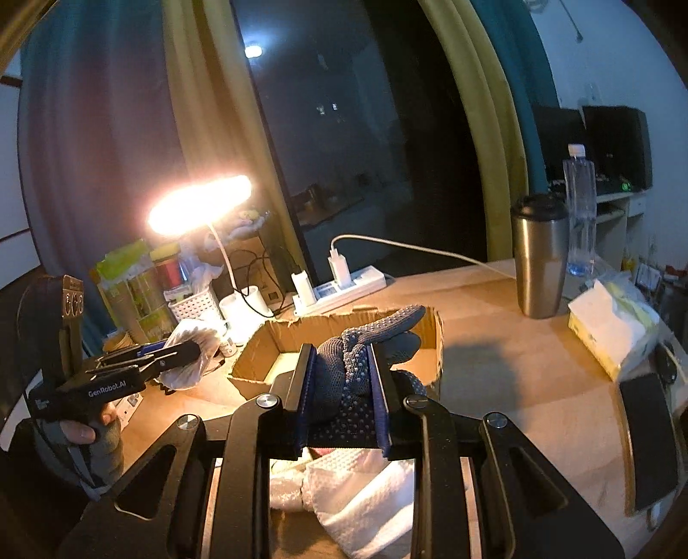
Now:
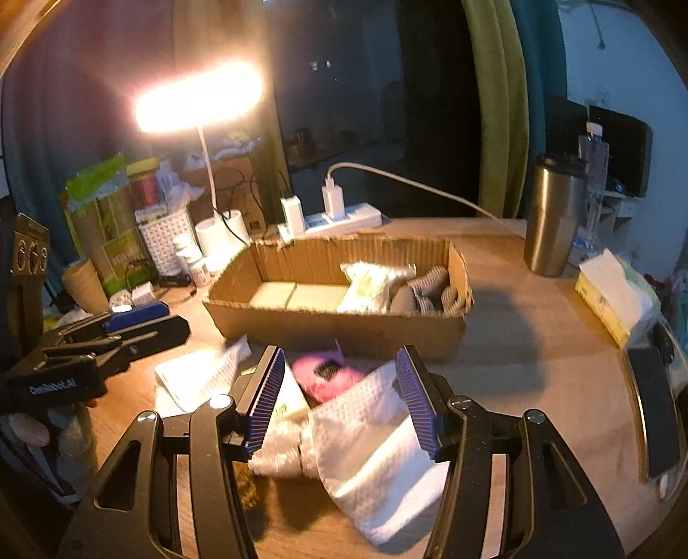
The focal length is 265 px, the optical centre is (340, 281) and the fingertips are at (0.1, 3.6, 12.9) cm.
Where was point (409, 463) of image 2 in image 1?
[385, 502]
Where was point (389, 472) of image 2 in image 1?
[367, 509]
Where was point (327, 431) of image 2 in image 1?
[319, 477]
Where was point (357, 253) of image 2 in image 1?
[354, 325]
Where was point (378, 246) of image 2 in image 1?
[371, 318]
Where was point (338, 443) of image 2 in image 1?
[328, 486]
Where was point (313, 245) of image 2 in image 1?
[317, 321]
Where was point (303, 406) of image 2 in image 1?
[307, 458]
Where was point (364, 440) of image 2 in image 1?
[351, 484]
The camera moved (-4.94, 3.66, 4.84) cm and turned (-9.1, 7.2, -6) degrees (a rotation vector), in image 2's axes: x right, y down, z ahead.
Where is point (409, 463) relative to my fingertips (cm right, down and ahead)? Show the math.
Match in image 1: (385, 502)
Lens distortion: too large to triangulate
Depth by eye ≈ 14.2 cm
Right of the camera ≈ 4.6 cm
Down from the camera ≈ 12.2 cm
Offset = (right, down, depth) - fingertips = (4.6, 12.2, 14.2) - (0.1, 3.6, 12.9) = (4.5, 8.6, 1.3) cm
If I closed now, would that point be between the fingertips? no
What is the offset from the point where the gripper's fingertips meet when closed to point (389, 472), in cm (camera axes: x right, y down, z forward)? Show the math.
Match in image 1: (367, 509)
Lens distortion: too large to triangulate
Depth by eye ≈ 13.7 cm
Right of the camera ≈ 3.2 cm
Down from the camera ≈ 12.4 cm
Offset = (right, down, depth) - fingertips = (3.2, 12.4, 13.7) - (0.1, 3.6, 12.9) = (3.1, 8.8, 0.8) cm
If I closed now, would that point be between the fingertips? no
